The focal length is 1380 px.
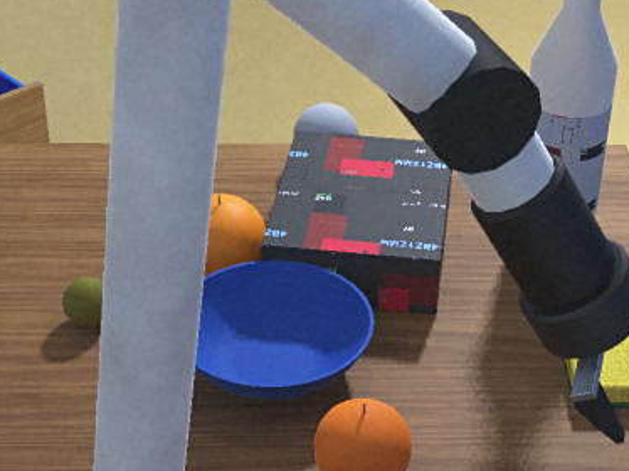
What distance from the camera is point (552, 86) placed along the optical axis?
118.9 cm

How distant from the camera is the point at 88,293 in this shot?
1.17 meters

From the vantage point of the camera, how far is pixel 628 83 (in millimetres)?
2904

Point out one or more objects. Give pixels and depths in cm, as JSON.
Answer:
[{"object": "bottle", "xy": [577, 69], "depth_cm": 117.5}, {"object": "box", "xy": [365, 216], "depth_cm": 123.2}, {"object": "ball", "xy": [83, 301], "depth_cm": 116.9}, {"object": "bowl", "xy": [280, 328], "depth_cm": 118.7}]

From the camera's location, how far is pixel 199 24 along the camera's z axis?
24.26 inches

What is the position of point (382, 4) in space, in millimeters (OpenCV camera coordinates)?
(33, -113, 676)

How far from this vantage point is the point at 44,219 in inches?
52.34

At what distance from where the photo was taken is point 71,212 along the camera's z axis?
4.393 feet

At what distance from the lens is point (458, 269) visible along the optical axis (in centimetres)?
126.6

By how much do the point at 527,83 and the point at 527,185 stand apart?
2.64 inches

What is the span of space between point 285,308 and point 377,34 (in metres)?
0.54

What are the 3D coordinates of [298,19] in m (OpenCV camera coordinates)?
(-0.008, -0.105, 0.668)

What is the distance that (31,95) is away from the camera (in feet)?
7.42
